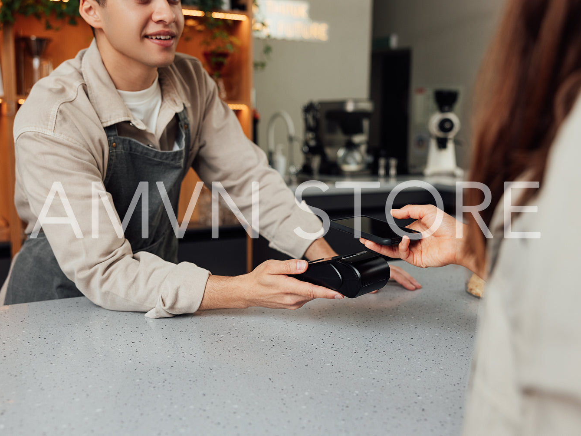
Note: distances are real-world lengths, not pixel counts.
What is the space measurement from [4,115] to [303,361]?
7.29ft

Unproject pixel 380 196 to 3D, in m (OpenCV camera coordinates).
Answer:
(0.53, -0.12, 3.07)

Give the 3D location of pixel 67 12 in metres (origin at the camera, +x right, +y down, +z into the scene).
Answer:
(-1.03, -0.95, 2.44)

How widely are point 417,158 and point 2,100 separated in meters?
3.69

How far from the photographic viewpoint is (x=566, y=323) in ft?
1.08

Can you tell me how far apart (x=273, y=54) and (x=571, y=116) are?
383 cm

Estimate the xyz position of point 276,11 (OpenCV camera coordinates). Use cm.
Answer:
(-10, -152, 387)

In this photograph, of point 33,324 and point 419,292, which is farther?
point 419,292

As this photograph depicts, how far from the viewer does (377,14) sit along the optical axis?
5924 millimetres

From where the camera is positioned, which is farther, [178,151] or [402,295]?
[178,151]

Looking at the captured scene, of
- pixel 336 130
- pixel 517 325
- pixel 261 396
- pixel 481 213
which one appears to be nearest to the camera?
pixel 517 325

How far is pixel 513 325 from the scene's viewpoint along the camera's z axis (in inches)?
14.6

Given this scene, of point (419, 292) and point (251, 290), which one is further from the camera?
point (419, 292)

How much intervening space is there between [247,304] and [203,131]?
70cm

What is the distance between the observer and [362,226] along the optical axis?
3.18 feet

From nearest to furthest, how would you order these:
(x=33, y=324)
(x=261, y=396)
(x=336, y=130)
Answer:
(x=261, y=396) → (x=33, y=324) → (x=336, y=130)

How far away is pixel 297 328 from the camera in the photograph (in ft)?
2.97

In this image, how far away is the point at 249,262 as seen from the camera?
117 inches

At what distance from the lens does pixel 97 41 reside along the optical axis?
132cm

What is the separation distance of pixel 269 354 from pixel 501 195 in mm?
478

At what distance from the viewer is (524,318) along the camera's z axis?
36 cm

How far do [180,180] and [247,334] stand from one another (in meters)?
0.69

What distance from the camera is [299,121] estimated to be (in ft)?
13.8
